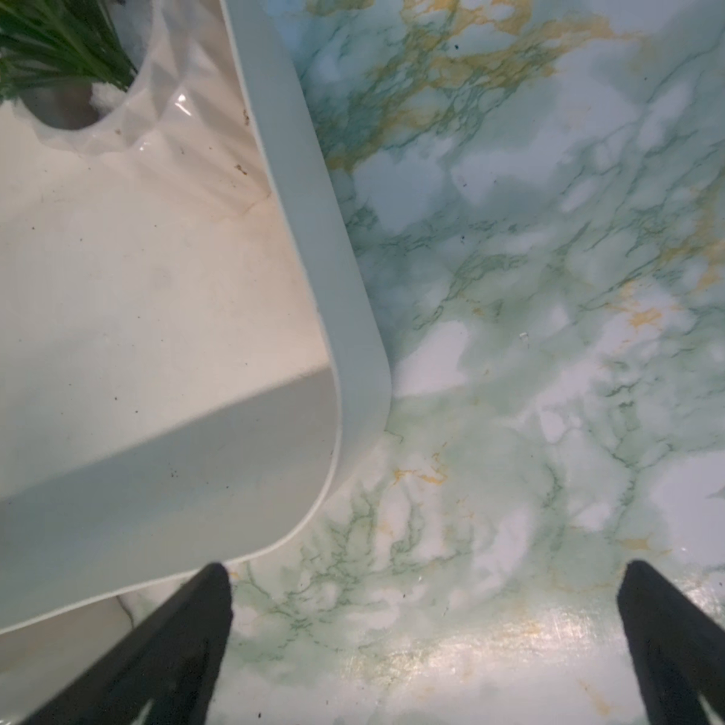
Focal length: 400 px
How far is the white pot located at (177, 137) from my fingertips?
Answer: Approx. 18.0 centimetres
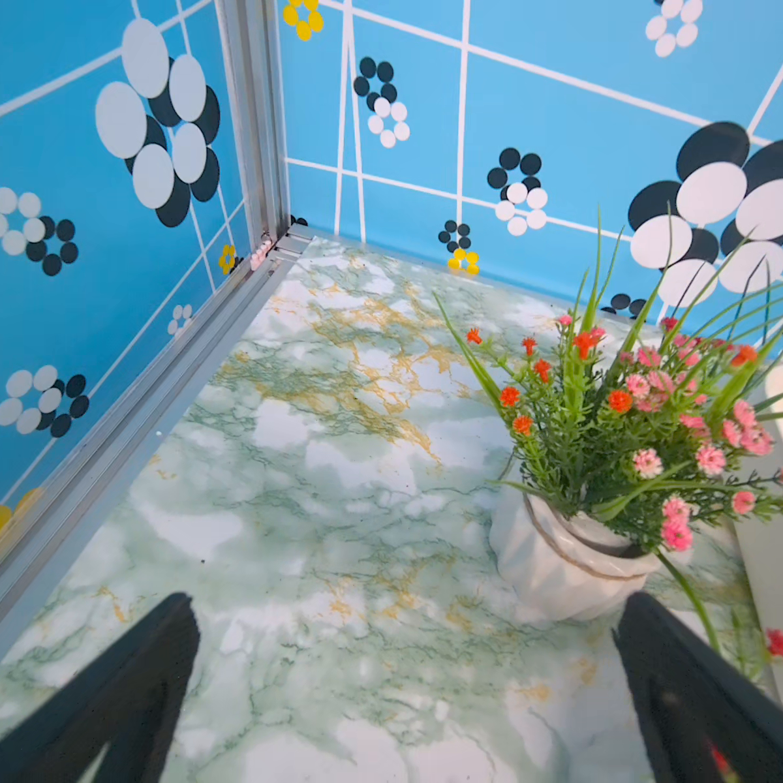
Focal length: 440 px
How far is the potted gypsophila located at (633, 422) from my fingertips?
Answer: Approx. 14.0 centimetres
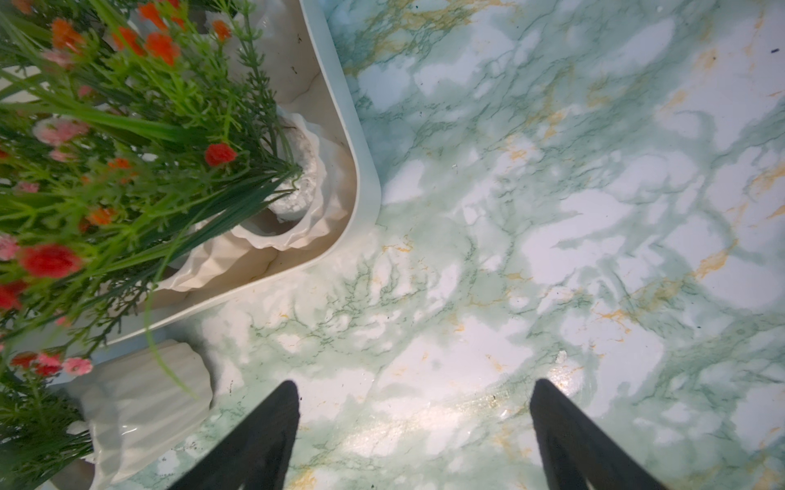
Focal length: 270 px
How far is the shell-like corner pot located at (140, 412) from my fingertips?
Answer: Approx. 24.0 centimetres
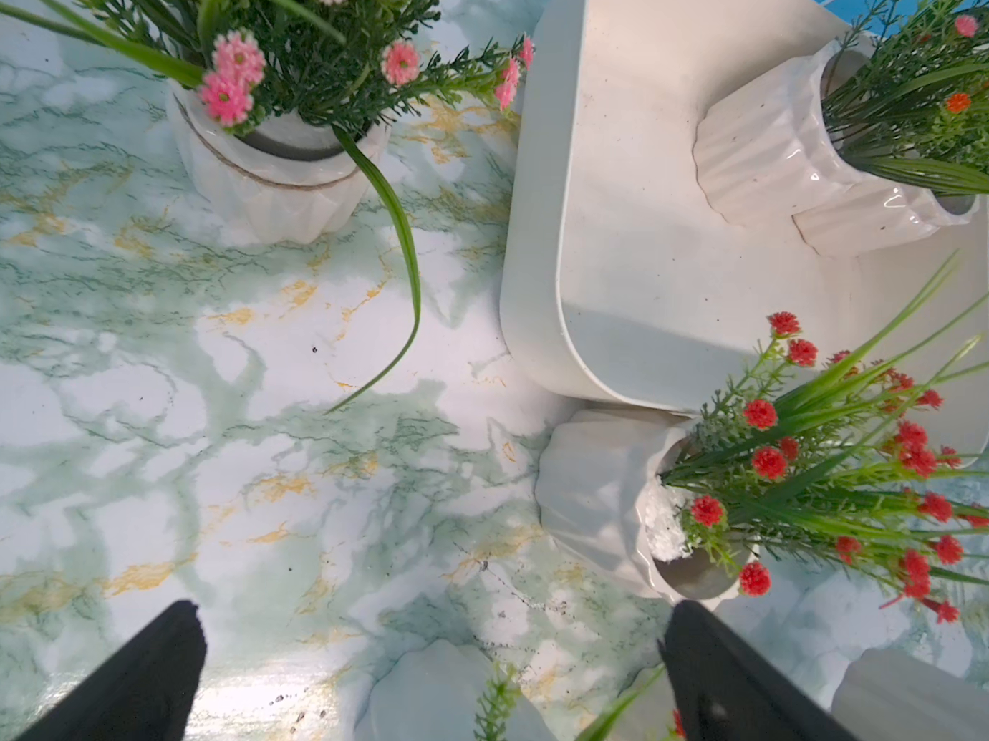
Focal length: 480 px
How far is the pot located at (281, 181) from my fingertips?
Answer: Approx. 15.0 centimetres
